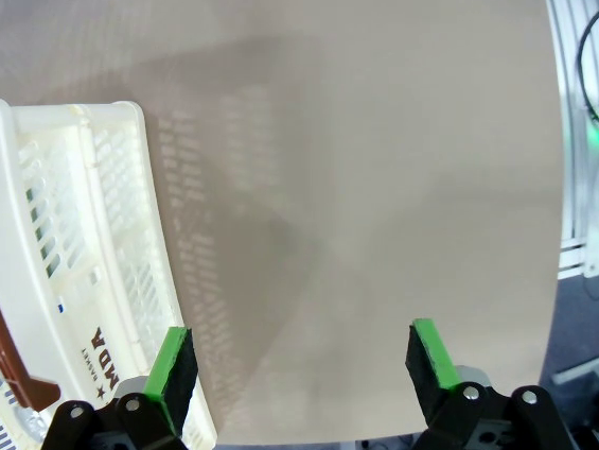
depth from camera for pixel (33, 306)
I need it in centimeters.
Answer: About 15.8 centimeters
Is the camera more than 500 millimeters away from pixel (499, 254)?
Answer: No
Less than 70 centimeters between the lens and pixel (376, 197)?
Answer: Yes
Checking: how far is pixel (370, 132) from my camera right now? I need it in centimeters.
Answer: About 29.5 centimeters
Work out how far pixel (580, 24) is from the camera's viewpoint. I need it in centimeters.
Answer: About 35.8 centimeters
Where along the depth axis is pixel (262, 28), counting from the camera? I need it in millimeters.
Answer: About 277 millimeters
